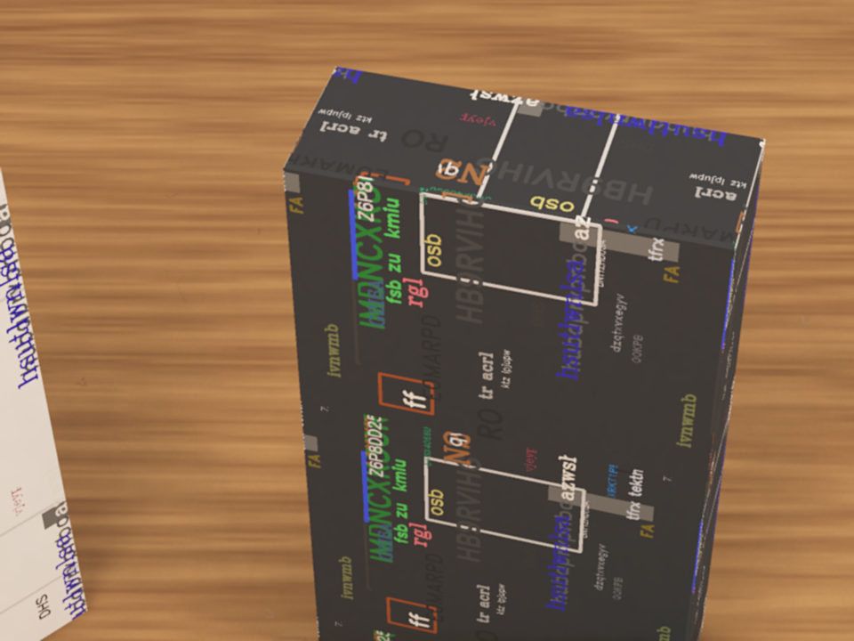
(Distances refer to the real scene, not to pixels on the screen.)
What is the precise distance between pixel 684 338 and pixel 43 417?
0.527 feet

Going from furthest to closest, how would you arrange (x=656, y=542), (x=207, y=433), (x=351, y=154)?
(x=207, y=433) > (x=656, y=542) > (x=351, y=154)

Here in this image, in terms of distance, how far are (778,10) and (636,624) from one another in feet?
1.018

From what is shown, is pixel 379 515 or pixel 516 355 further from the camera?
pixel 379 515

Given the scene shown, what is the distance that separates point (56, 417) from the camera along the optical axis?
0.606 m

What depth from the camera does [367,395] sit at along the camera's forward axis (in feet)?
1.548

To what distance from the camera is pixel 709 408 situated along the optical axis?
17.49 inches

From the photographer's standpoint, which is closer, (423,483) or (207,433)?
(423,483)

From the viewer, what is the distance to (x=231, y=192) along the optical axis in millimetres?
676

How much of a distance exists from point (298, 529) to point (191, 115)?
0.184 metres

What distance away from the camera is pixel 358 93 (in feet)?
1.469

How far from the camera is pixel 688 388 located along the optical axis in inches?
17.40

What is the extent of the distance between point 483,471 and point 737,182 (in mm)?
95

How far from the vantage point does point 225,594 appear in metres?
0.560

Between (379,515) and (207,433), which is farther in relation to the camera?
(207,433)

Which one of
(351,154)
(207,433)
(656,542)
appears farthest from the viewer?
(207,433)

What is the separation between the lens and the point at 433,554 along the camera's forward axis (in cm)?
50.4

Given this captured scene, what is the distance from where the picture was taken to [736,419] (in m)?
0.603

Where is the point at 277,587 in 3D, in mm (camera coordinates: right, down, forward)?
(-39, 70, 561)

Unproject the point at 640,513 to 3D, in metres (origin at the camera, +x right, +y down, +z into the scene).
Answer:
(0.047, 0.043, 0.473)

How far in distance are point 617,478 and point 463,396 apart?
0.127 ft

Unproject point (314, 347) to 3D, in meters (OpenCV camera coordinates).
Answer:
(-0.025, 0.006, 0.466)

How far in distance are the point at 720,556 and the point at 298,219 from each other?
185 mm
